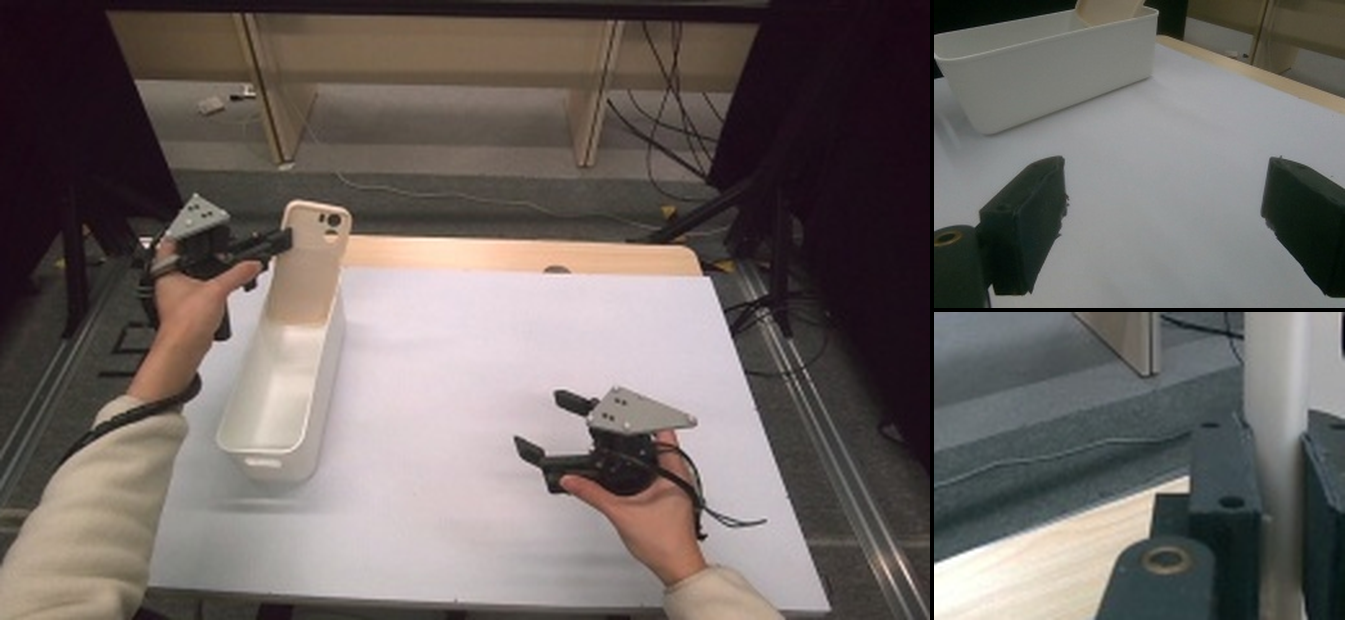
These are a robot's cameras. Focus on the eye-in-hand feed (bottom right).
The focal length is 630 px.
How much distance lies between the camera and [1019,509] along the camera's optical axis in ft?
4.493

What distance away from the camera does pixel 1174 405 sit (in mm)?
1651

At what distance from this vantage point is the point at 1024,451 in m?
1.517

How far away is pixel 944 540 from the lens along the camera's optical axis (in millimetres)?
1312

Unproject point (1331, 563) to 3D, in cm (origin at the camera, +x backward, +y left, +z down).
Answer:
(-7.8, -2.5, 1.2)

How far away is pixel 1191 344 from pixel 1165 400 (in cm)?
31.6

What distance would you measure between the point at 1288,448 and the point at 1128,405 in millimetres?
1574

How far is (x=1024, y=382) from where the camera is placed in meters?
1.760

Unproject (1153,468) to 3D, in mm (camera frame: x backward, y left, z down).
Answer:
(-1459, -37, 5)

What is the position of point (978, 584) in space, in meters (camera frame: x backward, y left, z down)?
(-0.384, 0.092, 0.068)

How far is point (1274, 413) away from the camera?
3.91 inches

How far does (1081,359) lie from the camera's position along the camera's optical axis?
186.0 cm

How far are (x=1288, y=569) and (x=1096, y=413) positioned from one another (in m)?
1.546

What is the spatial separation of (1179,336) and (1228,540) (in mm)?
1924

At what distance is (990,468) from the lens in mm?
1478

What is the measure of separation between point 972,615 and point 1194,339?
5.479ft

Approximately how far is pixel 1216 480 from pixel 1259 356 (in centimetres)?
2.6

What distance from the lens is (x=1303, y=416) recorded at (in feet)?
0.327
